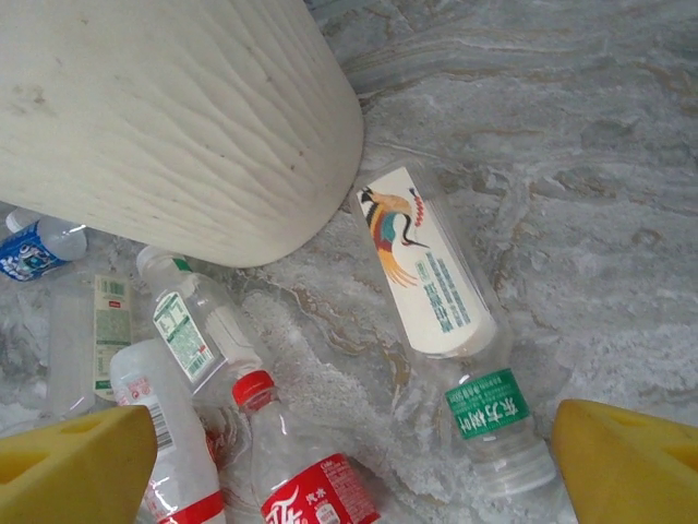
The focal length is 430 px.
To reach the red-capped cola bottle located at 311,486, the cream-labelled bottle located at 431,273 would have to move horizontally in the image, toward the left.
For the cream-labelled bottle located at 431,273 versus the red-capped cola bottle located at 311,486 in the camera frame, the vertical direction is up.
